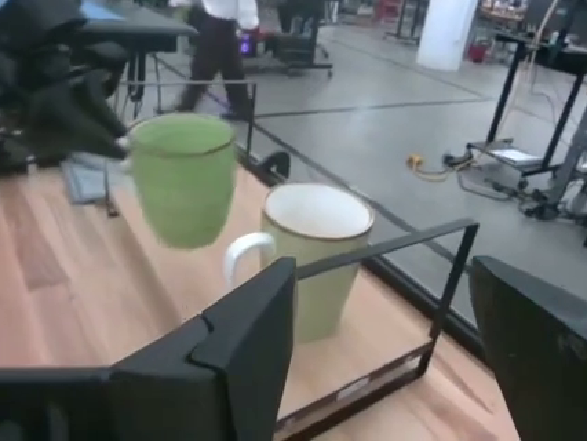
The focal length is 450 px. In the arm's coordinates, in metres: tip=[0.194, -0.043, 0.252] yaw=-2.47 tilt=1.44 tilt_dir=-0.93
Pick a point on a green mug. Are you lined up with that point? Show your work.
Green mug: at (182, 175)
Spot straight below the gripper: below the picture
Offset right in the picture ≈ -0.117 m
Offset up in the picture ≈ 0.236 m
Picture right, in the arm's axes = (cos(yaw), sin(yaw)) = (cos(-2.47), sin(-2.47)) = (-0.783, -0.622)
Picture up, in the arm's axes = (-sin(yaw), cos(yaw)) = (0.622, -0.783)
Move = offset right × picture right + offset up × picture up = -0.117 × (-0.783, -0.622) + 0.236 × (0.622, -0.783) = (0.238, -0.112) m
Goal = tip + move = (0.194, -0.043) + (0.238, -0.112) = (0.432, -0.155) m
Distance to move = √(0.238² + (-0.112)²) = 0.263 m
Lined up (within 0.02 m)? 0.263 ≥ 0.02, so no
